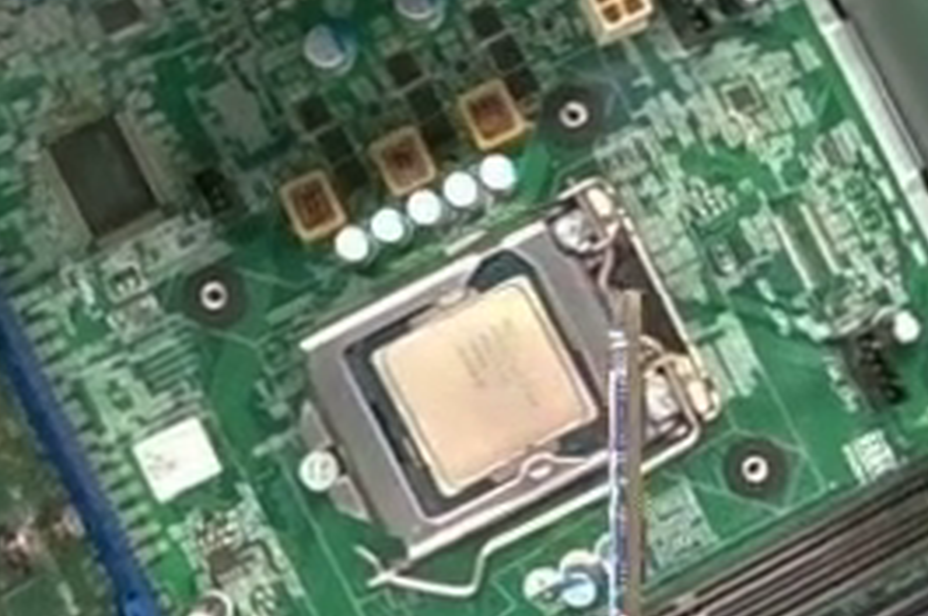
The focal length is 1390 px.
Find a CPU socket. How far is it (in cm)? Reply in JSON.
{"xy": [456, 390], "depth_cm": 25.4}
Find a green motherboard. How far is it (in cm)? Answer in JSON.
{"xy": [201, 260], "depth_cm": 25.9}
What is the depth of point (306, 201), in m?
0.25
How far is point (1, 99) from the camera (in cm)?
25.8
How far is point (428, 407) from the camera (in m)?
0.25
